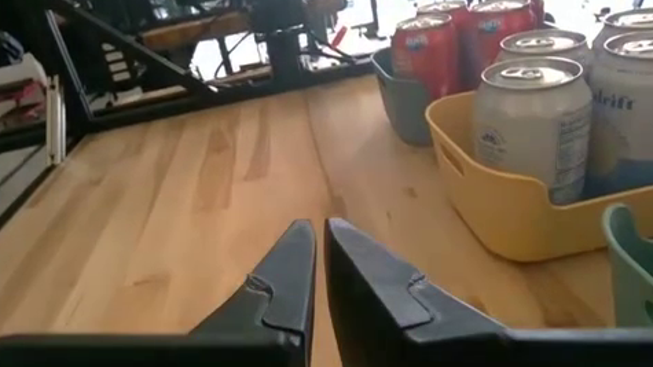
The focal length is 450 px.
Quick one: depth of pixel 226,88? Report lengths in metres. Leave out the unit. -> 0.723
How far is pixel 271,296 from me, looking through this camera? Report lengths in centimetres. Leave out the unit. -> 6.7
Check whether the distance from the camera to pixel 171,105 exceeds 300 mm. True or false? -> True
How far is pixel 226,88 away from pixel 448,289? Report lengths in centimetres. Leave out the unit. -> 53.4
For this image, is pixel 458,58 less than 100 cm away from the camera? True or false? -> True
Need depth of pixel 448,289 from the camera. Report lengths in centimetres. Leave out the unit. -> 30.7
